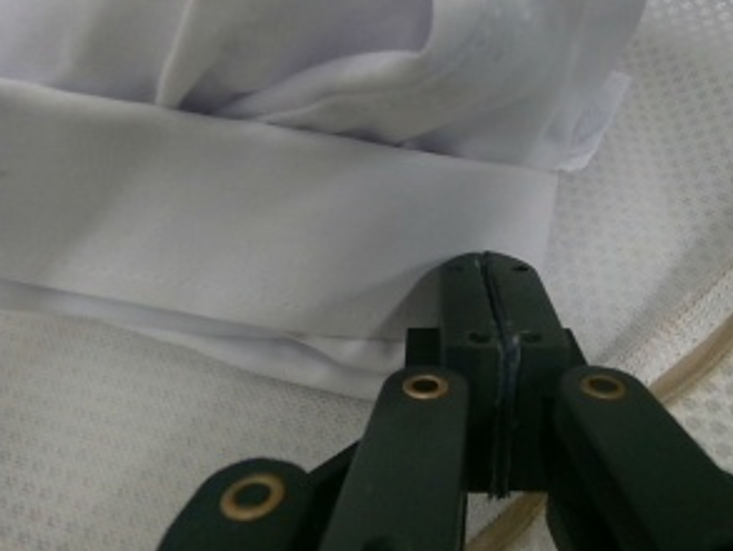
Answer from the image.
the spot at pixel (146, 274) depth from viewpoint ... 4.3 inches.
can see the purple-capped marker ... 0.
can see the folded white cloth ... 1.
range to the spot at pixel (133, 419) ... 4.9 inches.
